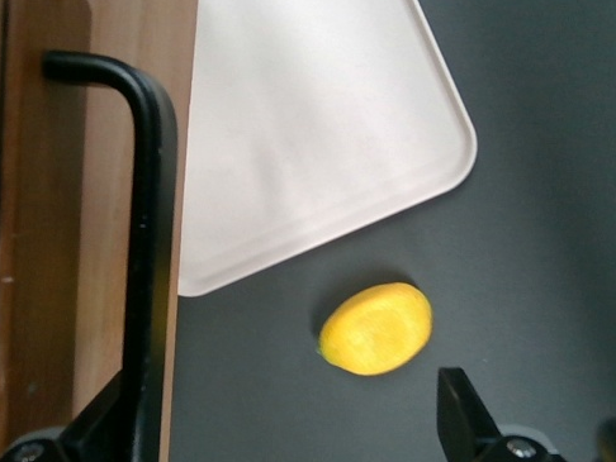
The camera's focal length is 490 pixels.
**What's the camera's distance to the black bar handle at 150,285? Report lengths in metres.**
I'd say 0.121 m.

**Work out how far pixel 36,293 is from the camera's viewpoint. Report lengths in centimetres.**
About 13.5 cm.

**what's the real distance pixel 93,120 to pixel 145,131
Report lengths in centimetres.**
Straight line: 4.8 cm.

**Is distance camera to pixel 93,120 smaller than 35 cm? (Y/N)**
Y

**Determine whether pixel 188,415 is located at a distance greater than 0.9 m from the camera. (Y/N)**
N

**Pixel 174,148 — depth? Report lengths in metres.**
Its depth is about 0.124 m.

